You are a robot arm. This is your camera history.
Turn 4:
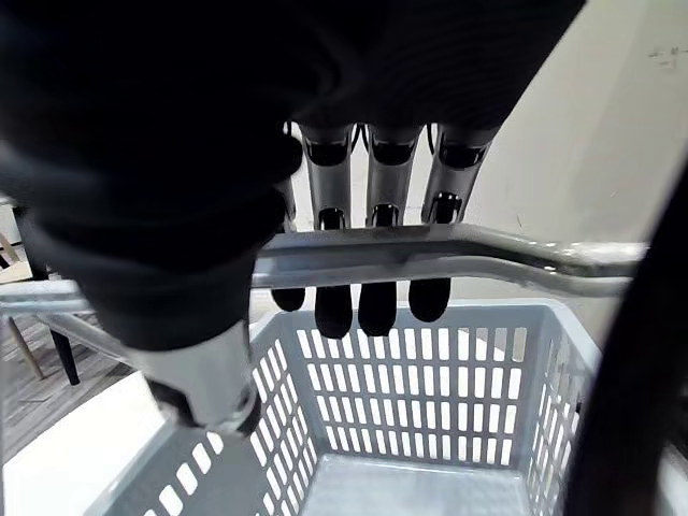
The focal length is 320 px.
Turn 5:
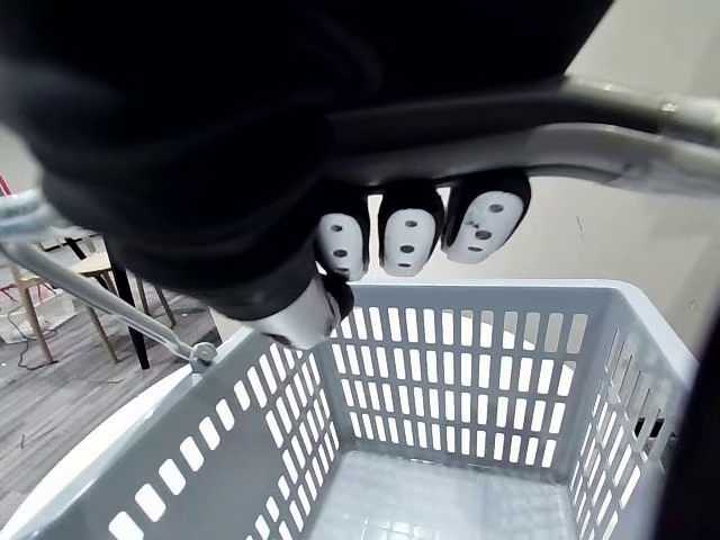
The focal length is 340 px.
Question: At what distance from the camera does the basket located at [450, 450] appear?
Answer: about 0.305 metres

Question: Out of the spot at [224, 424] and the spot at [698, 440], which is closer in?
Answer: the spot at [698, 440]

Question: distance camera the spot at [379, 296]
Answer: about 0.279 metres

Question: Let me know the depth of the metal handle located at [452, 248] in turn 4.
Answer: about 0.089 metres

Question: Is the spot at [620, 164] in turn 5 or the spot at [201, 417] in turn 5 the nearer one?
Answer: the spot at [620, 164] in turn 5

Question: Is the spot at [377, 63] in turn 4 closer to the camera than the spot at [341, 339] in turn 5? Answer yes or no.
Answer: yes

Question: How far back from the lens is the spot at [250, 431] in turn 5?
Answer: about 0.229 metres

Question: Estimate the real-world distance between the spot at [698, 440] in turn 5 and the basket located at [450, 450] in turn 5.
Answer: about 0.191 metres

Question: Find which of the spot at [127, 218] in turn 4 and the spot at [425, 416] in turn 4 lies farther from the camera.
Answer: the spot at [425, 416] in turn 4

